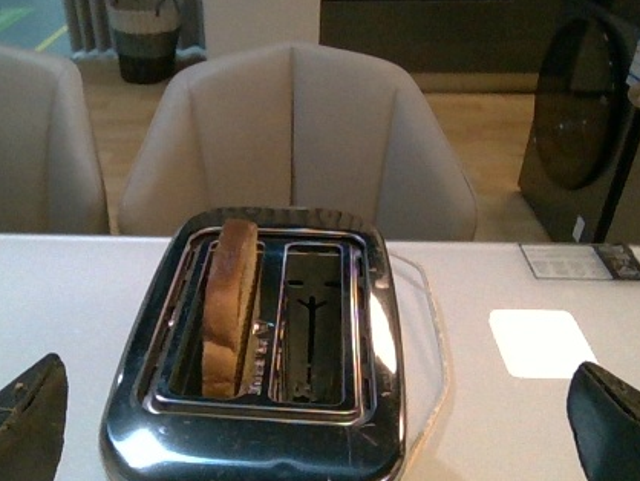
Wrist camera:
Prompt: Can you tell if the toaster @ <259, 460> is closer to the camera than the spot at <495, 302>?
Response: yes

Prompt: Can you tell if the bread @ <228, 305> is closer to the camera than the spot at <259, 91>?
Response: yes

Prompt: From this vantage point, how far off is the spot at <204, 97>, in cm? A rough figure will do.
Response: 85cm

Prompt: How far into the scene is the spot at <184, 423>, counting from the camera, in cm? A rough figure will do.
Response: 28cm

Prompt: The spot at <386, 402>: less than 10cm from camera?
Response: no

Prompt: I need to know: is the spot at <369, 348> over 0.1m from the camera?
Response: yes

